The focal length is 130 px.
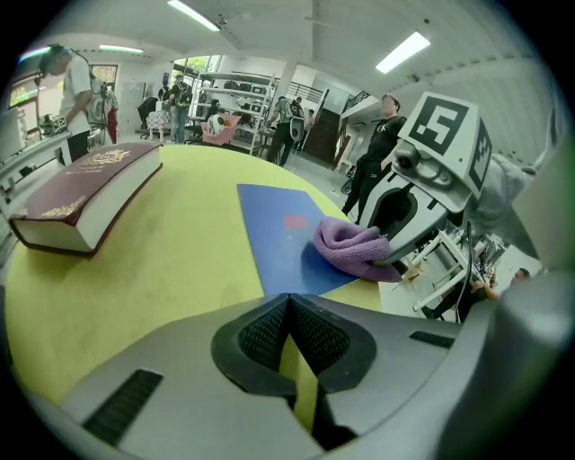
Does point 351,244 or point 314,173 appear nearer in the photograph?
point 351,244

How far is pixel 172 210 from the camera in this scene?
0.139 metres

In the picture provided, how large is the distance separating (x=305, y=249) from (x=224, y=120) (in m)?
3.732

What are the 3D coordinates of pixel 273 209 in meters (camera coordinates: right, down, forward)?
(-0.022, -0.029, 0.213)

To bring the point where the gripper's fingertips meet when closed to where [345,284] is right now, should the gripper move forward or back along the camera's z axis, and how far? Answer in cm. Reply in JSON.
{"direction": "forward", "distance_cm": 3.8}

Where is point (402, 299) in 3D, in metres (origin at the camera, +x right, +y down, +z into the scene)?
(1.508, 0.945, 1.339)

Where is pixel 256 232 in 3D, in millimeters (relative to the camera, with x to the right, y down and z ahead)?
(-38, 5, 163)

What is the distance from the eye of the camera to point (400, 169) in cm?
12.6

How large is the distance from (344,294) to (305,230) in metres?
0.102

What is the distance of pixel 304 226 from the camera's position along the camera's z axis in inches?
8.10

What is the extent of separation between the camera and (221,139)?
257.5 cm

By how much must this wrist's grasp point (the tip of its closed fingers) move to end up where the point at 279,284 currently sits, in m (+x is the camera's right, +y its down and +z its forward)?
(-0.015, 0.000, 0.012)

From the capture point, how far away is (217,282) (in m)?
0.103

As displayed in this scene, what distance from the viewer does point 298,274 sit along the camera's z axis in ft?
0.453

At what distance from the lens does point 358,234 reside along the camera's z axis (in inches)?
5.24

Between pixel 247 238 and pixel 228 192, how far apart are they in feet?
0.339

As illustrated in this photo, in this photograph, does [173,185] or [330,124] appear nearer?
[173,185]

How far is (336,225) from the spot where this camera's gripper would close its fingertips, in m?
0.083

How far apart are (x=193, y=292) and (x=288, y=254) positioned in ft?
0.334

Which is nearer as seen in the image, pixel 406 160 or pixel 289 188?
pixel 406 160

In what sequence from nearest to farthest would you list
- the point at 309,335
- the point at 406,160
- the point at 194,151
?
1. the point at 309,335
2. the point at 406,160
3. the point at 194,151

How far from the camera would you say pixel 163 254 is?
98mm

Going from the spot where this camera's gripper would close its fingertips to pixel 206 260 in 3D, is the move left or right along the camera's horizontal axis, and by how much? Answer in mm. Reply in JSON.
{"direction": "left", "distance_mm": 83}

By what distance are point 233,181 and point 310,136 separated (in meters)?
5.478

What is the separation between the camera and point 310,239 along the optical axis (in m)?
0.188

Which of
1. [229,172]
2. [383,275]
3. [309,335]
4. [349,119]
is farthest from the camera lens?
[349,119]

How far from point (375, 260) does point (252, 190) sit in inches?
8.60
